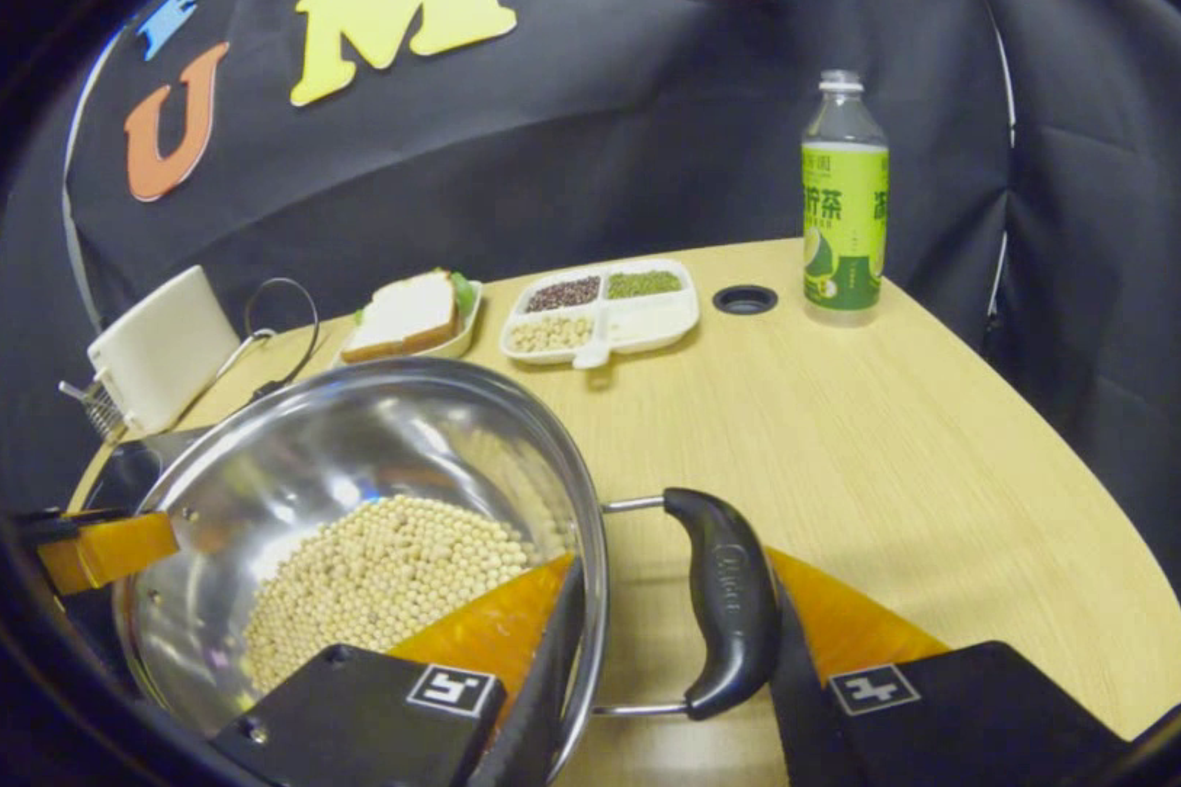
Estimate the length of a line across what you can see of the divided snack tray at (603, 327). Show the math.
Real size ≈ 16.3 cm
Edge pixels: (502, 331), (695, 299)
Size in the image = sqrt((695 - 502)^2 + (331 - 299)^2) = 196 px
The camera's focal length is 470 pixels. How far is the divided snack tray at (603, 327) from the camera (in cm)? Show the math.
Depth = focal length * real size / size in the image = 470 * 16.3 / 196 = 39.1 cm
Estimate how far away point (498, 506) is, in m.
0.207
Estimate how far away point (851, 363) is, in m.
0.293
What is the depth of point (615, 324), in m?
0.362
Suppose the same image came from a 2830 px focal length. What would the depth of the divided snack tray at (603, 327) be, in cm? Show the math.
Depth = focal length * real size / size in the image = 2830 * 16.3 / 196 = 235.4 cm
